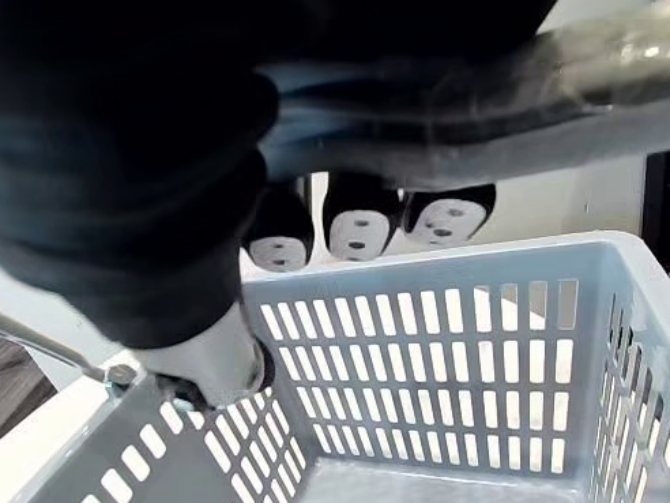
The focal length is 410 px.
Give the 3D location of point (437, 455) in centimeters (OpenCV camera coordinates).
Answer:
(7.8, 15.6, 31.6)

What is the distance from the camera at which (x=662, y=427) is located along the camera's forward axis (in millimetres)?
146

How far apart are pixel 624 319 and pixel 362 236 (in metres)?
0.159

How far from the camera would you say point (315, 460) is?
1.136ft

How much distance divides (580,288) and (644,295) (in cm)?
6.2

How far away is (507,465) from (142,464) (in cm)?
25.1

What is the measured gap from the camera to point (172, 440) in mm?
212

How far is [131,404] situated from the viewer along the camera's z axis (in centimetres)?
19.0

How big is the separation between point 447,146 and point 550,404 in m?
0.256

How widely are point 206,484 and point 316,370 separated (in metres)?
0.108

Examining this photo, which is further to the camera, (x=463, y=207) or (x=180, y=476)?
(x=180, y=476)

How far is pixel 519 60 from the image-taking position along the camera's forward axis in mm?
66

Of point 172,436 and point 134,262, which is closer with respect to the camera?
point 134,262

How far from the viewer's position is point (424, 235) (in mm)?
102

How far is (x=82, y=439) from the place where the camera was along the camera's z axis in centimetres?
16.3

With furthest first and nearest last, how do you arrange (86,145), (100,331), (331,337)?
(331,337) → (100,331) → (86,145)

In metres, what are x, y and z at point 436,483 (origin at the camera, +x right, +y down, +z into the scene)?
(0.078, 0.179, 0.318)

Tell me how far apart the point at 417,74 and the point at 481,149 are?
0.016 meters

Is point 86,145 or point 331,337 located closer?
point 86,145

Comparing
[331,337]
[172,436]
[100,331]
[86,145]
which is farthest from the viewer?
[331,337]

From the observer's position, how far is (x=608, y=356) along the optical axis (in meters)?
0.222

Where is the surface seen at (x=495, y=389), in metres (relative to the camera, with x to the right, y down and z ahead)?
(0.104, 0.090, 0.277)

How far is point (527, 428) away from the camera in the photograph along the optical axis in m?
0.284
